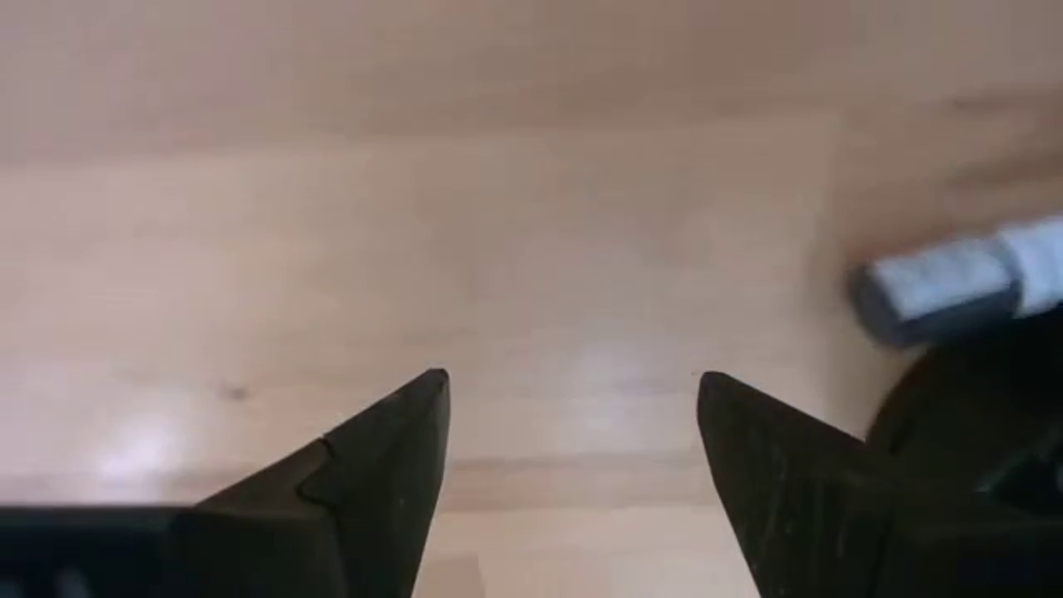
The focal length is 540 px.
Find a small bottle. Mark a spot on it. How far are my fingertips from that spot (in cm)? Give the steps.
Where the fingertips would meet: at (581, 386), depth ≈ 10.9 cm
Small bottle: at (950, 289), depth ≈ 10.2 cm
Ahead = object depth - fingertip depth = 10.2 - 10.9 = -0.7 cm
Right of the fingertips ≈ 7.1 cm
Down from the fingertips ≈ -2.0 cm
Distance = √(ahead² + right² + down²) = √((-0.7)² + 7.1² + (-2.0)²) = 7.4 cm
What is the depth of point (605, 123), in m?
0.098
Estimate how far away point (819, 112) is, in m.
0.096
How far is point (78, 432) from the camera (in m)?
0.151
